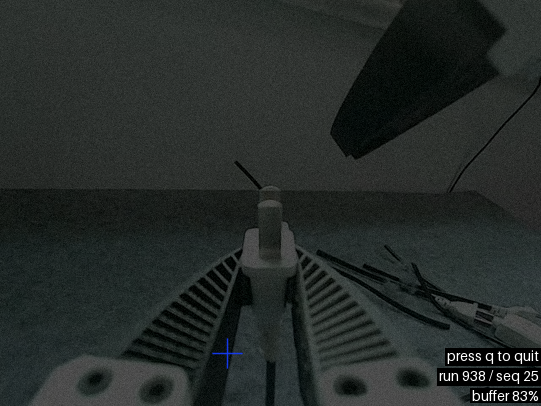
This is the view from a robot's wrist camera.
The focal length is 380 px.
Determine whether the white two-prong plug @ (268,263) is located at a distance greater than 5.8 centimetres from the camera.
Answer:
yep
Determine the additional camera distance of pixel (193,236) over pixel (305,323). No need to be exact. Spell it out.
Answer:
thirty-one centimetres
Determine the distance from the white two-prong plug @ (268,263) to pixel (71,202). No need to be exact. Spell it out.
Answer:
thirty-seven centimetres
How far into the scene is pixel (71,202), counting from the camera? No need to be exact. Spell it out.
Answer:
forty-two centimetres
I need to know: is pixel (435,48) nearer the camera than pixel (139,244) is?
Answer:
yep
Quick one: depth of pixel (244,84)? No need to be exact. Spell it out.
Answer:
forty-five centimetres
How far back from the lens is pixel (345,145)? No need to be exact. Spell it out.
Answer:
twelve centimetres
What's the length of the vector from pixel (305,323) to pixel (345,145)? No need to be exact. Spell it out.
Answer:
six centimetres
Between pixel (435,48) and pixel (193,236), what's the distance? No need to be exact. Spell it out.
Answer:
thirty-five centimetres
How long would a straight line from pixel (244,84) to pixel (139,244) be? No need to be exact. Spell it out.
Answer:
twenty-two centimetres
